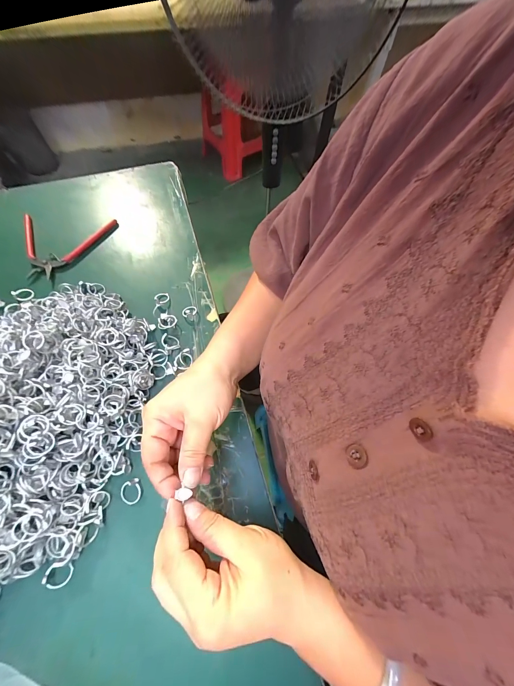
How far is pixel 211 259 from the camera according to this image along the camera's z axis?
133.5cm

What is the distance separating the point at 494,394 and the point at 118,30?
1.358 meters

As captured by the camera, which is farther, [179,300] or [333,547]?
[179,300]

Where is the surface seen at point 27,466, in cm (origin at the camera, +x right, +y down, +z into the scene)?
(-21.2, 11.4, 24.6)

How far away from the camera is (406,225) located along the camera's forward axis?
0.153 metres

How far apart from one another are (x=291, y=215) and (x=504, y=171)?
0.165 metres

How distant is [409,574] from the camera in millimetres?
133

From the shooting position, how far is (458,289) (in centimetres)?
13.3

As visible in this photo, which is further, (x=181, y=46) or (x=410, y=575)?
(x=181, y=46)

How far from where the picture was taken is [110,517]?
0.261 metres

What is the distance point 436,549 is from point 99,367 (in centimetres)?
31.5

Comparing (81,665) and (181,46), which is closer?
(81,665)

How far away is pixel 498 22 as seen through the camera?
0.127 meters

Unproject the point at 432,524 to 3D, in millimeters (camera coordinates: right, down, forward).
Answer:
(85, 88, 130)

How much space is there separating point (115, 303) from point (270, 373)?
245mm

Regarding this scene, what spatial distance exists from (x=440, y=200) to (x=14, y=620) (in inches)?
17.69

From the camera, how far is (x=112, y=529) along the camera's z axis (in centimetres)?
25.8

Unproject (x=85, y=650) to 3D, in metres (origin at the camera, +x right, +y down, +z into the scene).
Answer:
(-0.144, 0.258, 0.223)

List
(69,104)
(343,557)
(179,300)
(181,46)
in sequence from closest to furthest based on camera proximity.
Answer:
(343,557) → (179,300) → (181,46) → (69,104)

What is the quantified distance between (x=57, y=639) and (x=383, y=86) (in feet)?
1.612

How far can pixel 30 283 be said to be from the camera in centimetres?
37.5

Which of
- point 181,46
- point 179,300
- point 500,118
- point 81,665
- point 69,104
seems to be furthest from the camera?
point 69,104

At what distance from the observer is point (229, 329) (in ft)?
0.913
